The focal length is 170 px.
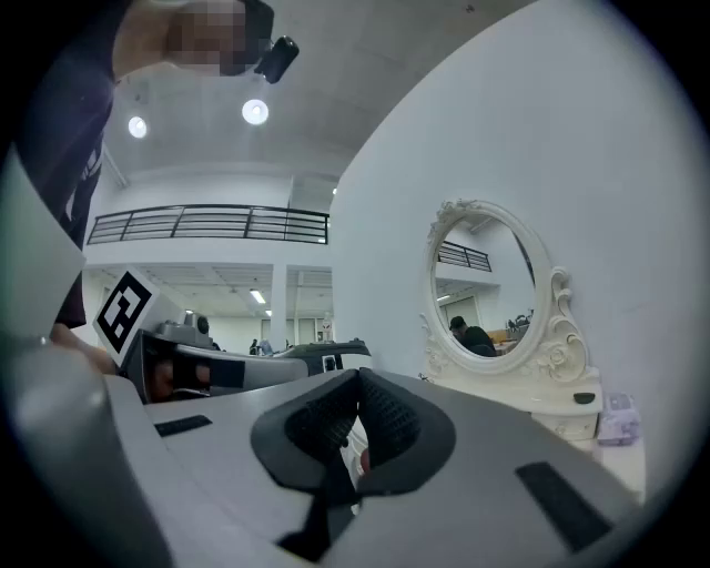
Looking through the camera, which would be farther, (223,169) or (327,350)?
(223,169)

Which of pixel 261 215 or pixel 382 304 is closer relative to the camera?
pixel 382 304

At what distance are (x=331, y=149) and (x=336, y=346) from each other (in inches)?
174.50

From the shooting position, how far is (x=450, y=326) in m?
0.703

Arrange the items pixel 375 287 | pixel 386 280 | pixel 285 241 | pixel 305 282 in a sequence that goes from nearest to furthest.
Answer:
pixel 386 280 → pixel 375 287 → pixel 285 241 → pixel 305 282

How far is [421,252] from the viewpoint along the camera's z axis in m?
0.870

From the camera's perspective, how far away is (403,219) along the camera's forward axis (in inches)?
39.64

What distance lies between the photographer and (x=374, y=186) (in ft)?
4.582

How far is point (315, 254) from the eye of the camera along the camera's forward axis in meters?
2.898

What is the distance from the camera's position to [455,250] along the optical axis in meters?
0.694

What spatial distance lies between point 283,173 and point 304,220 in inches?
68.22

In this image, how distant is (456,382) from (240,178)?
5.203 m

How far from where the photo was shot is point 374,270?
54.10 inches

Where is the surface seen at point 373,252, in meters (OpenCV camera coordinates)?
(0.124, -0.296, 1.406)

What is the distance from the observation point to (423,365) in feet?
2.688

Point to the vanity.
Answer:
[555, 388]

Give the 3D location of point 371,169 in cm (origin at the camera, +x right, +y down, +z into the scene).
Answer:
(12.4, -118.8, 148.4)

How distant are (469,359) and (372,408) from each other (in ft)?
2.161
